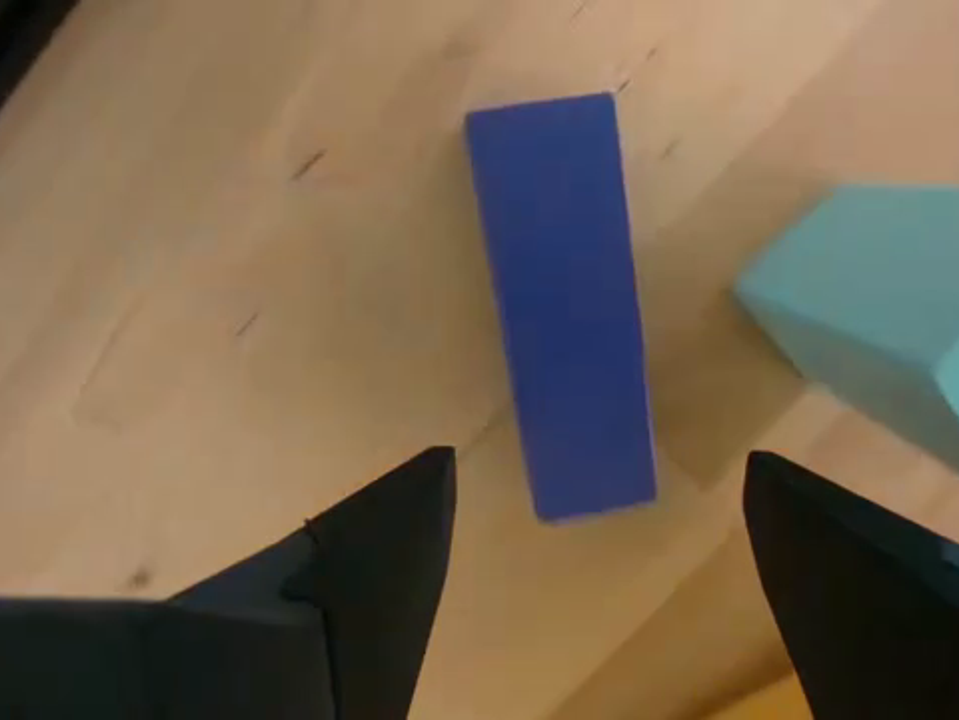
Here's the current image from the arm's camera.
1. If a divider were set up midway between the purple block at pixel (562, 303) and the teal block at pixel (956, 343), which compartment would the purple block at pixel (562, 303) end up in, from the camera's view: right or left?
Left.
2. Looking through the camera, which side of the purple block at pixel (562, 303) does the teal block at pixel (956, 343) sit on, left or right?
Right.
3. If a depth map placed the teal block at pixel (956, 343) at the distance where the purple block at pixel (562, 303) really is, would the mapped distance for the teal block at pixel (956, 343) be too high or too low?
Too high.
